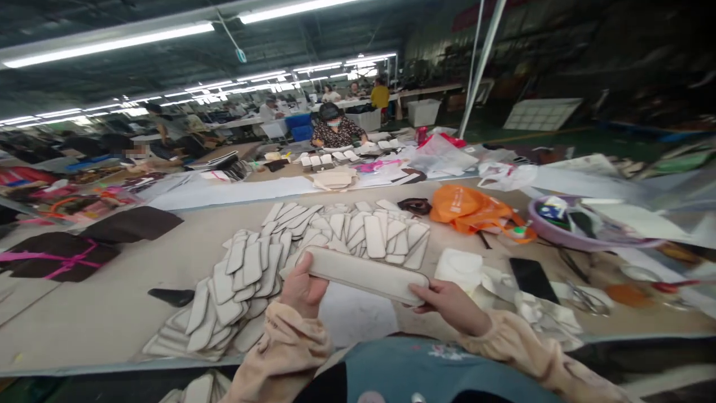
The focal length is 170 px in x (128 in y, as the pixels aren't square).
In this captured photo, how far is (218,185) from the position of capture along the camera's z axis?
148.6cm

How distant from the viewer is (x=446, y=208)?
2.539 feet

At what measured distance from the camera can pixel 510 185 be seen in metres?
0.988

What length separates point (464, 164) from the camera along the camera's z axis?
121.1cm

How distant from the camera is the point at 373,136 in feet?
7.680

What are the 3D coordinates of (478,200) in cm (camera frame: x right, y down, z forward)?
(52.8, -0.2, 79.0)

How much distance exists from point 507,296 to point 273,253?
799 millimetres

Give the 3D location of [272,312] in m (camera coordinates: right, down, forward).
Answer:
(-0.125, 0.216, 0.242)

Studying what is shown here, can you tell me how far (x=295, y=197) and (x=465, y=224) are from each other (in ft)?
3.112

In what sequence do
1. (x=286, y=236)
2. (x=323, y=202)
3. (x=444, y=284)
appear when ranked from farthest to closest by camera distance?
1. (x=323, y=202)
2. (x=286, y=236)
3. (x=444, y=284)

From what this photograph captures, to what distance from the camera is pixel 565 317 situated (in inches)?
18.75

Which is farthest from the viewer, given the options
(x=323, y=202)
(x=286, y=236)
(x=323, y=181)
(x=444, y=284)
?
(x=323, y=181)

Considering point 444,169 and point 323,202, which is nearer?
point 323,202

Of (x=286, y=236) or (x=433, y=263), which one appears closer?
(x=433, y=263)

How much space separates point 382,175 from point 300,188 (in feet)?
1.905

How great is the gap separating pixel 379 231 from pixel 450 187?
456mm

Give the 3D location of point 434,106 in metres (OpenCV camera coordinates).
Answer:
(1.783, -2.927, 4.285)

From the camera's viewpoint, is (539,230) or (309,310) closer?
(309,310)

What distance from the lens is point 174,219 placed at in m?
1.111

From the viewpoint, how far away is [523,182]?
3.232ft

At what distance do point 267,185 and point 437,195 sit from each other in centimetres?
119.3

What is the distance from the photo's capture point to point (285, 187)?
1255 millimetres

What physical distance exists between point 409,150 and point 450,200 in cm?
88.6
